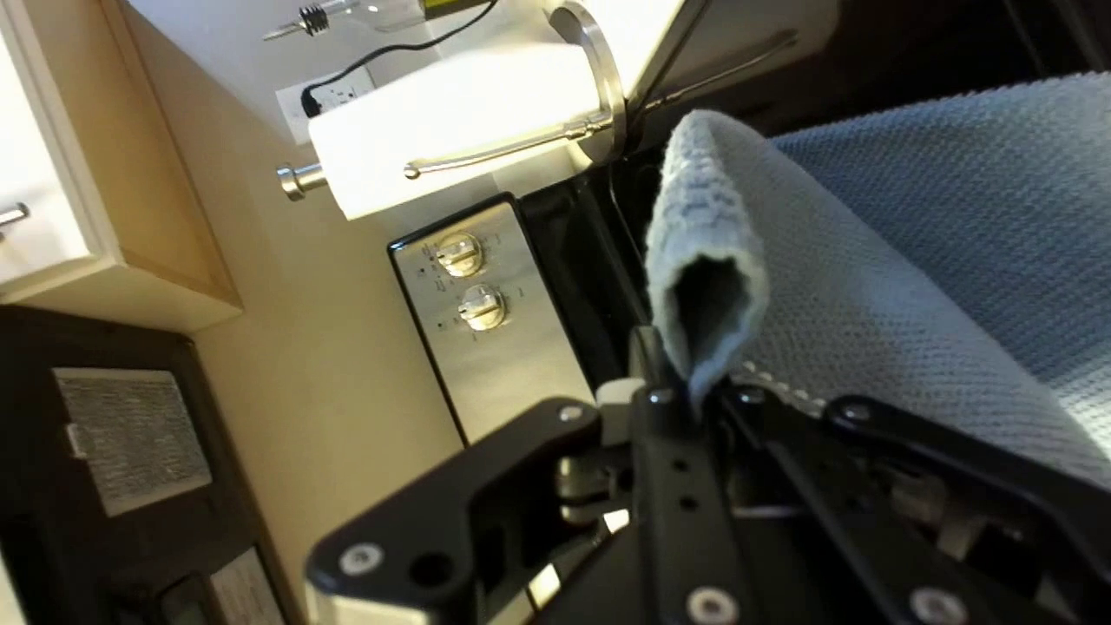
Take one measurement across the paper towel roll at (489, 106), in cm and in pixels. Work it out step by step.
Actual size ~ 27.9 cm
Edge pixels: (321, 164), (591, 72)
Size in the image = sqrt((591 - 321)**2 + (164 - 72)**2) = 285 px
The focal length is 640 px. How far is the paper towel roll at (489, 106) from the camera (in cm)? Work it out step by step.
Distance from the camera = focal length * actual size / size in the image = 640 * 27.9 / 285 = 62.7 cm
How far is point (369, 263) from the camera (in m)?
0.812
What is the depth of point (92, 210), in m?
0.505
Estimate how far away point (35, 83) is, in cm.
50.5
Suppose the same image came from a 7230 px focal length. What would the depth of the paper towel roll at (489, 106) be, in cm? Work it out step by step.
Distance from the camera = focal length * actual size / size in the image = 7230 * 27.9 / 285 = 707.8 cm
